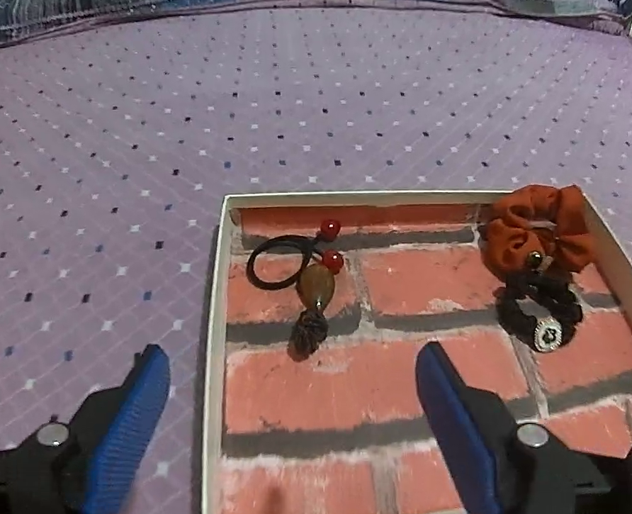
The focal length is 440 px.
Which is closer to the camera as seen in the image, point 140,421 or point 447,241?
point 140,421

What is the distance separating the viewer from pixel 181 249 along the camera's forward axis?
33.3 cm

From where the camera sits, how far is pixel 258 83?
541 millimetres

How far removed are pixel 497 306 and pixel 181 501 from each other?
0.250m

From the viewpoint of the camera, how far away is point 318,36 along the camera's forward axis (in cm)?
68.0

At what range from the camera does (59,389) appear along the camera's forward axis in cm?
24.3

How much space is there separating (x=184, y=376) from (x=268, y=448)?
0.072 meters

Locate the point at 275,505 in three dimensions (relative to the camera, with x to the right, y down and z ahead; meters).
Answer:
(-0.020, 0.134, 0.208)

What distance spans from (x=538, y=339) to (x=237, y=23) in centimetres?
74.6

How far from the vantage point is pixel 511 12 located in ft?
2.850

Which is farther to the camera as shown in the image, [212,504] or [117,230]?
[117,230]

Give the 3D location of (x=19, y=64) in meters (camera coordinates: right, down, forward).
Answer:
(-0.577, -0.371, 0.646)

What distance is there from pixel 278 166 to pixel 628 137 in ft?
1.670

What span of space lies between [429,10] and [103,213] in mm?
823

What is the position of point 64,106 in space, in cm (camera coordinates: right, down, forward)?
(-35.0, -20.7, 51.1)

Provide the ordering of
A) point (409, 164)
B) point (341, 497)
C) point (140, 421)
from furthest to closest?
point (409, 164) > point (341, 497) > point (140, 421)

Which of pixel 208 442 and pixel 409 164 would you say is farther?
pixel 409 164

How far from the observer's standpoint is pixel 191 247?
0.335m

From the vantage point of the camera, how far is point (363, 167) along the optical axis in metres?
0.412

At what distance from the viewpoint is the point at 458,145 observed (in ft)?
1.475

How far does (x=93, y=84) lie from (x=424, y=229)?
526mm

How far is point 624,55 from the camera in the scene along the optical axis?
79.9 cm

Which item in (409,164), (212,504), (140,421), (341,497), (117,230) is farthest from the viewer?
(409,164)
